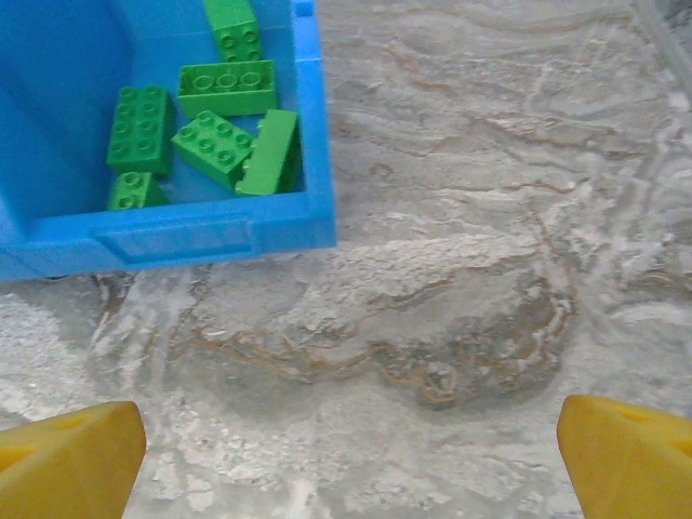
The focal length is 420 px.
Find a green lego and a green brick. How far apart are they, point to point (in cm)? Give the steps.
Green lego: at (214, 146), depth ≈ 25.8 cm
Green brick: at (224, 89), depth ≈ 28.1 cm
Difference in the image plane ≈ 4.5 cm
Depth difference = 28.1 − 25.8 = 2.3 cm
Total distance = √(difference in the image plane² + depth difference²) = √(4.5² + 2.3²) = 5.1 cm
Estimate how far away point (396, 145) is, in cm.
28.9
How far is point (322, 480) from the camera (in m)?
0.19
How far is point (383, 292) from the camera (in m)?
0.24
